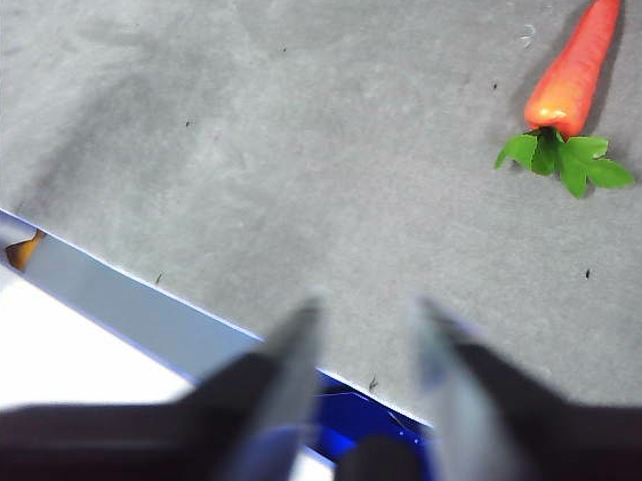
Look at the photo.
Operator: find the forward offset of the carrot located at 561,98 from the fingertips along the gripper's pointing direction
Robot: 24.0 cm or so.
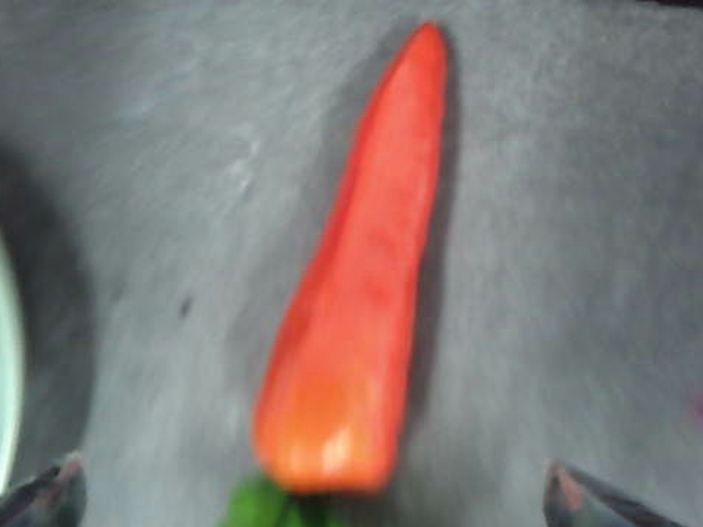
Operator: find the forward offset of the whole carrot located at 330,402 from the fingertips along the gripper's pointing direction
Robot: 3.9 cm or so.
